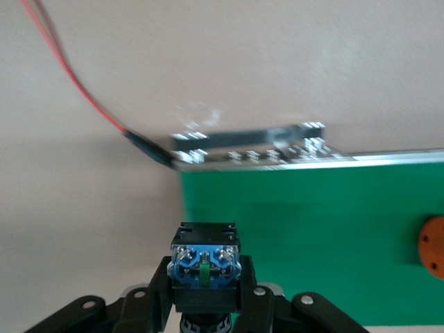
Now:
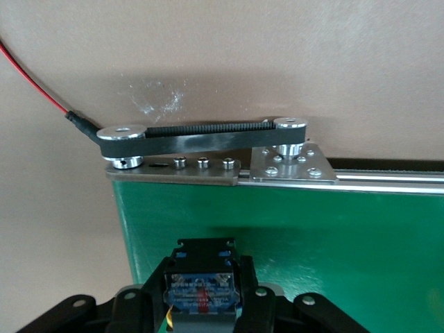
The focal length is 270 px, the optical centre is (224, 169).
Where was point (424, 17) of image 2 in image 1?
[394, 49]
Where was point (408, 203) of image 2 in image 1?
[408, 173]
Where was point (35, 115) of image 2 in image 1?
[94, 135]
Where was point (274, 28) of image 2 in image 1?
[290, 60]
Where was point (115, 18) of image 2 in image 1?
[169, 56]
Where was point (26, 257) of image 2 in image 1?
[65, 273]
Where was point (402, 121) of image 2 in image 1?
[390, 123]
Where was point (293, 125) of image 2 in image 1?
[313, 126]
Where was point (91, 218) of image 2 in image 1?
[134, 226]
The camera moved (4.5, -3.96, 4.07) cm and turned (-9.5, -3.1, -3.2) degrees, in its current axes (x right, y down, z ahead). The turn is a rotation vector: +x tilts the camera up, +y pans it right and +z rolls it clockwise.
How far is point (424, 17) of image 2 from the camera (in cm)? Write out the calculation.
In image 1: (394, 49)
Lens distortion: small
Without the rotation = (394, 49) rotated by (9.5, 3.1, 3.2) degrees = (442, -4)
Disparity in y = -4 - 17 = -21 px
Pixels from centre = -4 - 169 = -173 px
Depth = (focal length * move down - pixels from centre * move ahead) / disparity = (270 * (-3.96) - (-173) * 4.07) / (-21) = (-1069.2 - (-704.11)) / (-21) = -365.09 / (-21) = 17.4 cm
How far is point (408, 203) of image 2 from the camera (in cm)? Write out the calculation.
In image 1: (408, 173)
Lens distortion: small
Without the rotation = (408, 173) rotated by (9.5, 3.1, 3.2) degrees = (433, 138)
Disparity in y = 138 - 203 = -65 px
Pixels from centre = 138 - 169 = -31 px
Depth = (focal length * move down - pixels from centre * move ahead) / disparity = (270 * (-3.96) - (-31) * 4.07) / (-65) = (-1069.2 - (-126.17)) / (-65) = -943.03 / (-65) = 14.5 cm
